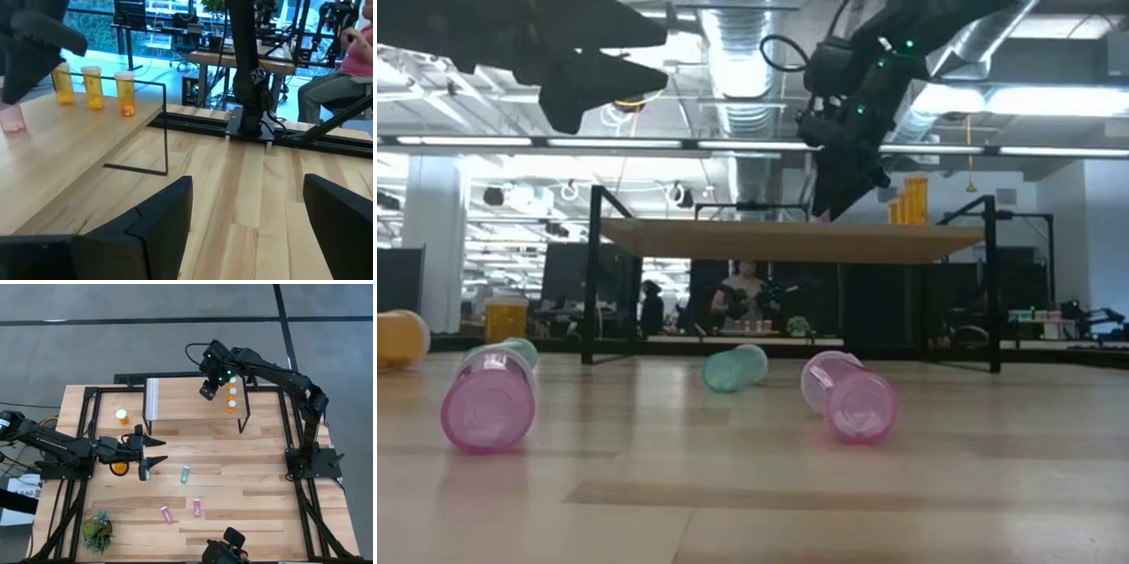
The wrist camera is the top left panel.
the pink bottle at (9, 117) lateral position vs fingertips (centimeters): 26.2 to the left
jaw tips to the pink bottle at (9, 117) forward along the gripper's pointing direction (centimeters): 18.6
